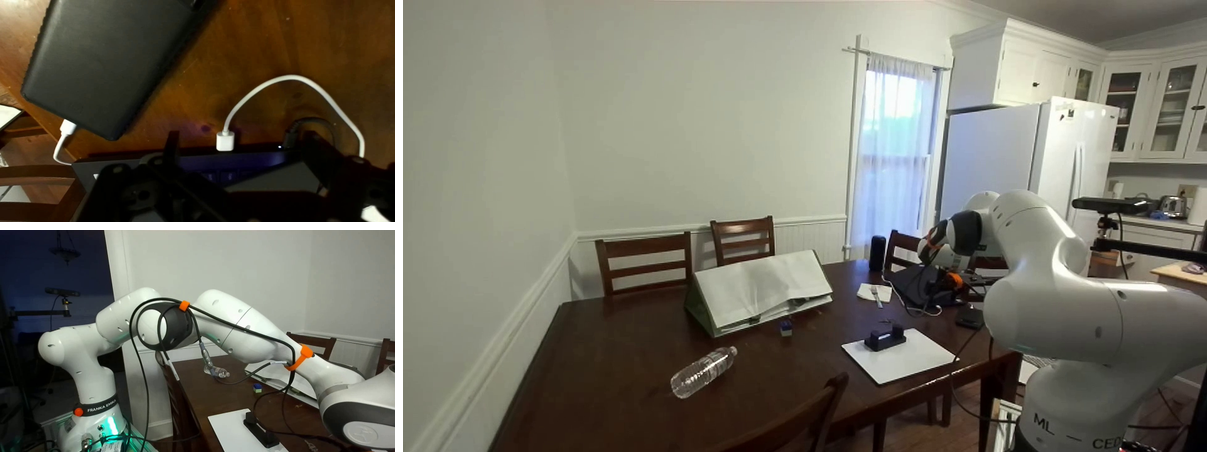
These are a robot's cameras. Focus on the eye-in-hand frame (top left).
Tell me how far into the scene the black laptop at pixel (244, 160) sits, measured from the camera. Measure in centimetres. ~19.7 cm
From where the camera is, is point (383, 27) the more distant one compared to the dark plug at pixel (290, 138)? nope
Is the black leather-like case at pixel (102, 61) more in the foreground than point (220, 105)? yep
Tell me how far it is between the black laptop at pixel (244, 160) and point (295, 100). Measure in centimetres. ~6.6 cm
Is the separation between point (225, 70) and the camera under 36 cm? yep
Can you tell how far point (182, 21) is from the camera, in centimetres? ~13.7 cm
